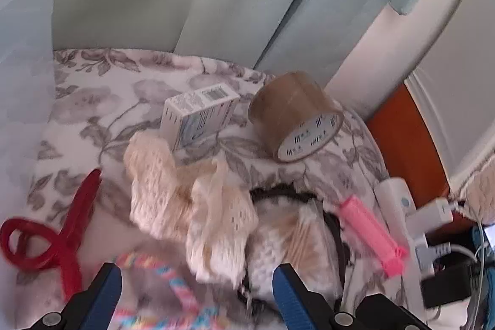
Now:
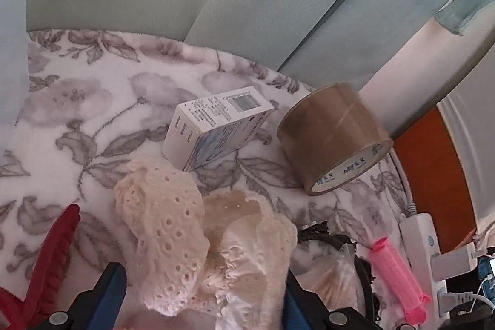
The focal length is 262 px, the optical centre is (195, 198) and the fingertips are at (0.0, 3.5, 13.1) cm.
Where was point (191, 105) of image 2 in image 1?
[175, 99]
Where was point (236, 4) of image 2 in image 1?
[211, 18]
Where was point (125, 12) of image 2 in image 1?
[125, 31]
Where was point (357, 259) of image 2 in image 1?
[325, 212]
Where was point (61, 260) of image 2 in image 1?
[87, 211]
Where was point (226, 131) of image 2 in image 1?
[202, 116]
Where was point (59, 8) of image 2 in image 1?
[73, 33]
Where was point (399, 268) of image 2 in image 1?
[368, 223]
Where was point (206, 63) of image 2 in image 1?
[192, 68]
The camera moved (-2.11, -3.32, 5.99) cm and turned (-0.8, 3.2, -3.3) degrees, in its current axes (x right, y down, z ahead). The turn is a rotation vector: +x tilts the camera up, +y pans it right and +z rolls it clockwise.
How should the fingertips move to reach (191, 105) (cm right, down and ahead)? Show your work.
In image 1: (175, 99)
Lens distortion: small
Without the rotation = (175, 99) rotated by (0.8, -3.2, 3.3) degrees = (166, 93)
Disparity in x = 166 − 191 = -25 px
Pixels from centre = 166 − 195 = -29 px
Depth = (focal length × move right − pixels from centre × move ahead) ÷ disparity = (262 × (-2.11) − (-29) × 5.99) ÷ (-25) = (-552.82 − (-173.71)) ÷ (-25) = -379.11 ÷ (-25) = 15.2 cm
Right of the camera ≈ -0.3 cm
Down from the camera ≈ -5.6 cm
From the fingertips = (right, down, depth) − fingertips = (-0.3, -5.6, 15.2) − (0.0, 3.5, 13.1) = (-0.3, -9.1, 2.1) cm
Between the fingers? no
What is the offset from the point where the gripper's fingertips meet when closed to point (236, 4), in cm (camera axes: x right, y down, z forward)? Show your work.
In image 1: (211, 18)
Lens distortion: too large to triangulate
Depth ≈ 18.1 cm
Right of the camera ≈ 3.5 cm
Down from the camera ≈ -17.0 cm
From the fingertips = (right, down, depth) − fingertips = (3.5, -17.0, 18.1) − (0.0, 3.5, 13.1) = (3.5, -20.5, 5.0) cm
Between the fingers? no
